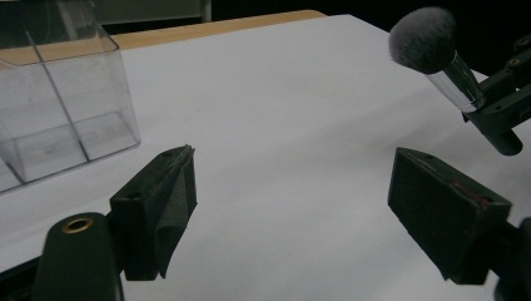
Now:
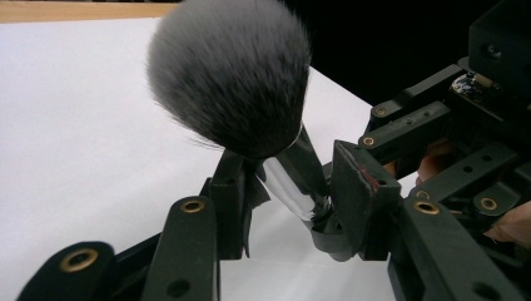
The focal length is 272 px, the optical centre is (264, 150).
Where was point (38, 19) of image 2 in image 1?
[208, 34]
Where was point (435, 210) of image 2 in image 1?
on the gripper
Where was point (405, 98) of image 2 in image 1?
moved
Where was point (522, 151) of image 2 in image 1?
out of view
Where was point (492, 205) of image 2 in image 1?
out of view
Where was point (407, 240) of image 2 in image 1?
on the gripper
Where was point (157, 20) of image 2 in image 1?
[286, 25]
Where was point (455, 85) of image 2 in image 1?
out of view
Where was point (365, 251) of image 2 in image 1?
on the gripper
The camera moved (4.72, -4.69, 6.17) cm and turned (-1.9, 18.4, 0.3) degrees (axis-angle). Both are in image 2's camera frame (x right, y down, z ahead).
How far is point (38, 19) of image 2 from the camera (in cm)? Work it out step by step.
In image 1: (208, 34)
Lens distortion: small
Corrected for the turn = (208, 34) rotated by (1.9, -18.4, -0.3) degrees = (104, 7)
Disparity in x = 104 - 38 = 66 px
Pixels from centre = 104 - 264 = -160 px
Depth = (focal length * move right - pixels from centre * move ahead) / disparity = (272 * 4.72 - (-160) * 6.17) / 66 = (1283.84 - (-987.2)) / 66 = 2271.04 / 66 = 34.4 cm
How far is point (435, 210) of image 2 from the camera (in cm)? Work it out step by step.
In image 1: it moves with the camera, so can't triangulate
Depth by eye ≈ 6.7 cm
